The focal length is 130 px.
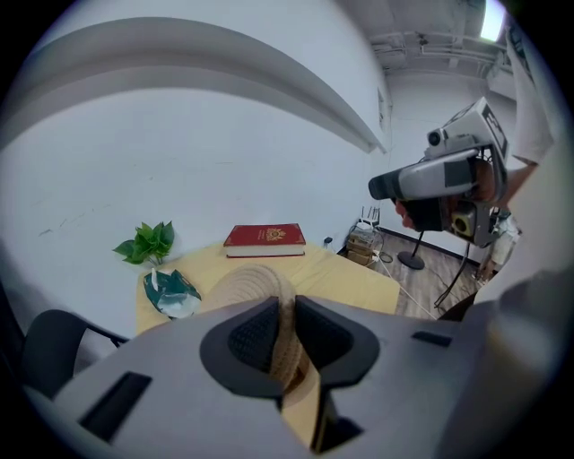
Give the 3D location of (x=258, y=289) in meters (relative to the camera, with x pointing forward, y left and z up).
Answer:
(0.126, 0.028, -0.059)

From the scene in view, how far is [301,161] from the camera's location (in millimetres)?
745

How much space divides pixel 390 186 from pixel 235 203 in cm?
54.1

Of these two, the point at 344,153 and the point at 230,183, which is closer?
the point at 230,183

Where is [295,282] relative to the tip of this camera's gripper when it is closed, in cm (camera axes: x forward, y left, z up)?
(24.7, -1.5, -9.3)

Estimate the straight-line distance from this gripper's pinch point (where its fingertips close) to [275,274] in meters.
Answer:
0.028

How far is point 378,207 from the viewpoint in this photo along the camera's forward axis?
1852mm

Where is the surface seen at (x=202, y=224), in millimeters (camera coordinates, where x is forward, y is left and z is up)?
(471, 327, 20)

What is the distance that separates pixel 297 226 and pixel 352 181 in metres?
1.188

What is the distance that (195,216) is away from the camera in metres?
0.445

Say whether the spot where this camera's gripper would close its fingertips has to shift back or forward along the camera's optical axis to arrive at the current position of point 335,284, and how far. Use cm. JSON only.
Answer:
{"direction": "forward", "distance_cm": 23.6}

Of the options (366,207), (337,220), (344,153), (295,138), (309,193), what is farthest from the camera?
(366,207)

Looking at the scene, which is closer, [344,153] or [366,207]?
[344,153]

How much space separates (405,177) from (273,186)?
62.5cm

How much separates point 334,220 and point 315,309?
1302 mm

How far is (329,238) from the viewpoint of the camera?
127.5cm

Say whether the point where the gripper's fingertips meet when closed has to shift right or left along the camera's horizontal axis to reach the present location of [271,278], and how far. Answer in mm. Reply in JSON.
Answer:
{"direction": "left", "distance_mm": 23}

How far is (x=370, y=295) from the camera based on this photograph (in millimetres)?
303

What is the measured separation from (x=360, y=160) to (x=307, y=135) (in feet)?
3.432

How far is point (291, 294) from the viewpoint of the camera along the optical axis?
11.3 centimetres

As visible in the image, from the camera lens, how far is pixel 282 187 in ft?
2.313

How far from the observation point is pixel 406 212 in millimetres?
136

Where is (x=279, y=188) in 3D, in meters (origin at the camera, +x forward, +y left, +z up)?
(0.690, 0.041, 0.215)

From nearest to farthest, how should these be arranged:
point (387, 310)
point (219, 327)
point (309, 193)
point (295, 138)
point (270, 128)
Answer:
1. point (219, 327)
2. point (387, 310)
3. point (270, 128)
4. point (295, 138)
5. point (309, 193)

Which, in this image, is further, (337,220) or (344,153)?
(337,220)

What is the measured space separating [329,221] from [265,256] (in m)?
0.905

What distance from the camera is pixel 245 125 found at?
457 mm
